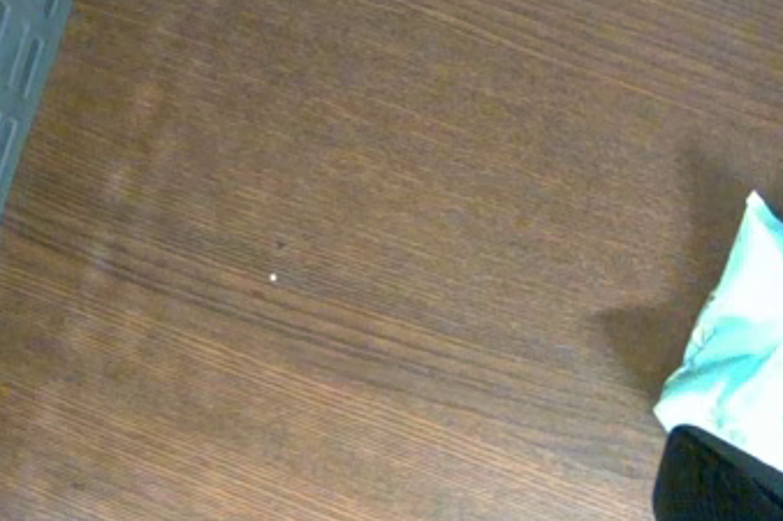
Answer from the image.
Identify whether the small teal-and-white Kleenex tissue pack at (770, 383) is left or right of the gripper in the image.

Going by the photo, right.

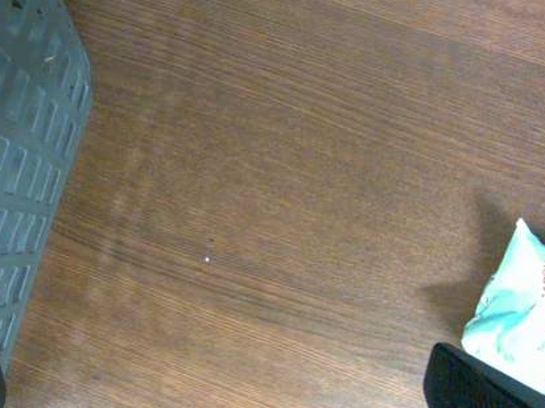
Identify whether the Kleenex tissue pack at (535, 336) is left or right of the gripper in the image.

Going by the photo, right.

